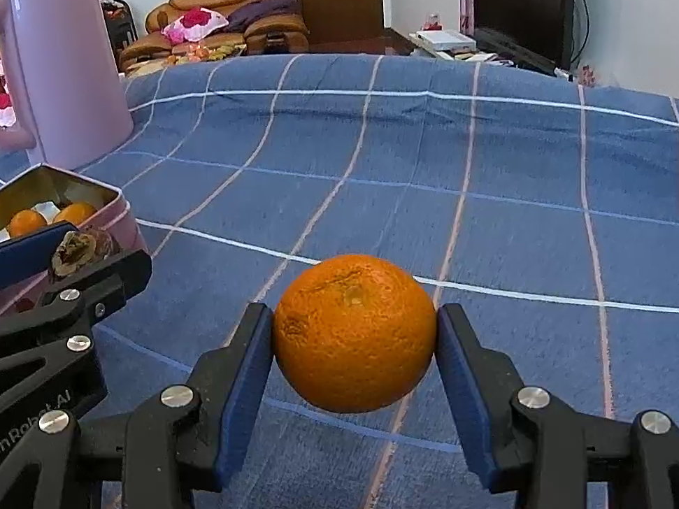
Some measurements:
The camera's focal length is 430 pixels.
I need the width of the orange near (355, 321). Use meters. 0.043
